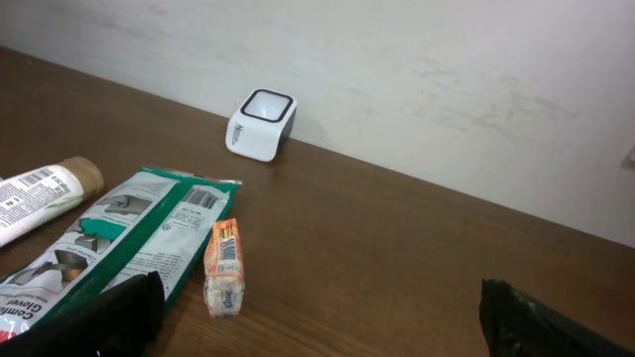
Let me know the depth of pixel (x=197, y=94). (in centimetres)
69.0 centimetres
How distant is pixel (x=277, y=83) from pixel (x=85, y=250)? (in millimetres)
444 millimetres
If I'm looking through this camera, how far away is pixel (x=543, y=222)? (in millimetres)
574 millimetres
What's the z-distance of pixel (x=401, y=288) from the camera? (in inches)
14.0 inches
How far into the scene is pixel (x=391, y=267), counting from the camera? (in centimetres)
38.2 centimetres
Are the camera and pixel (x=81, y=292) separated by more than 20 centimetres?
yes
